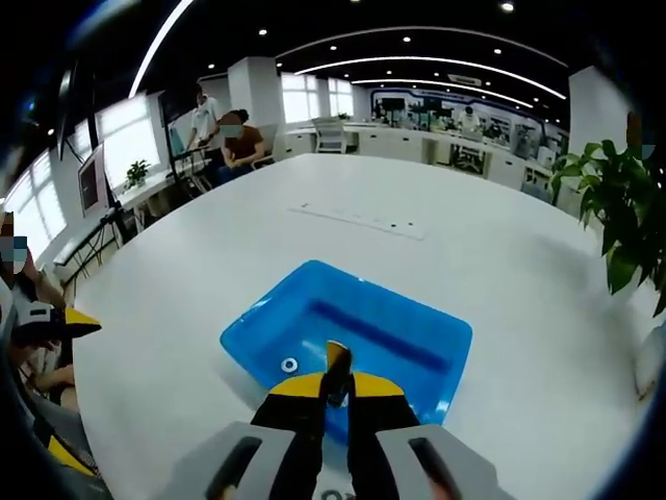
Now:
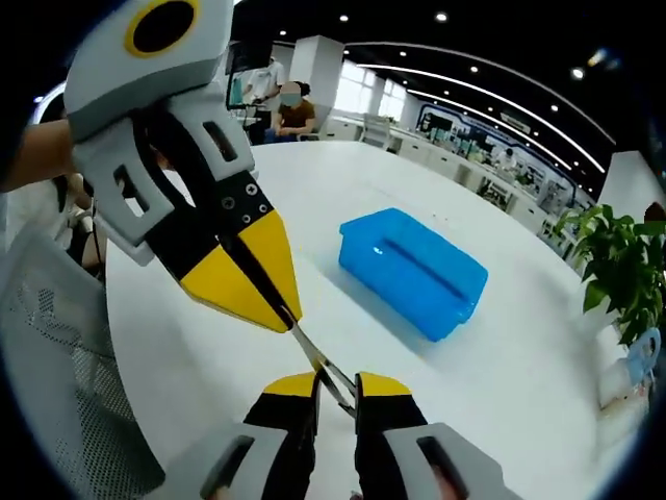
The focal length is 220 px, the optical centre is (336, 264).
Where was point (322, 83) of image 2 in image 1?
[264, 103]
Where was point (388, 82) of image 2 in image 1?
[330, 81]
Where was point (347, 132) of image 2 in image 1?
[302, 144]
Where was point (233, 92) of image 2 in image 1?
[173, 142]
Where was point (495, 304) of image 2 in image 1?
[497, 343]
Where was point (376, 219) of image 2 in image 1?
[287, 290]
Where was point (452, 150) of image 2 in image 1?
[413, 127]
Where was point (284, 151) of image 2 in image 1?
[219, 198]
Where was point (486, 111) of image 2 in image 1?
[433, 78]
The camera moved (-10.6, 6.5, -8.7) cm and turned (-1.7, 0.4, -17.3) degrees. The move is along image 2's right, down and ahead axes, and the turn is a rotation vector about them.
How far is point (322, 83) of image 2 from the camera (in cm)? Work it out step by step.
Match in image 1: (264, 103)
Lens distortion: too large to triangulate
Estimated depth: about 289.0 cm
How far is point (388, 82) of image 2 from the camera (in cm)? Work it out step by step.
Match in image 1: (330, 81)
Lens distortion: too large to triangulate
Estimated depth: about 419.5 cm
